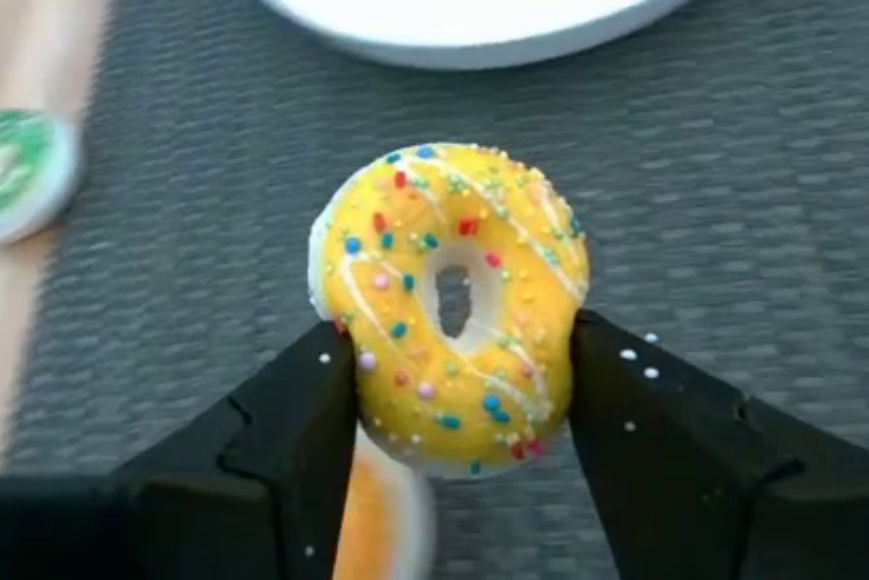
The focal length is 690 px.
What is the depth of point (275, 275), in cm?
19.1
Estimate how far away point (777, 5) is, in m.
0.189
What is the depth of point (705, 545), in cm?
6.7
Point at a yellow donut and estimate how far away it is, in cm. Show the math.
Pixel: (446, 207)
Edge pixels: (398, 149), (526, 457)
Span in pixels = √((526 − 398)² + (457 − 149)²) = 334 px
Actual span ≈ 4.7 cm
Depth = focal length × actual span / span in pixels = 690 × 4.7 / 334 = 9.7 cm
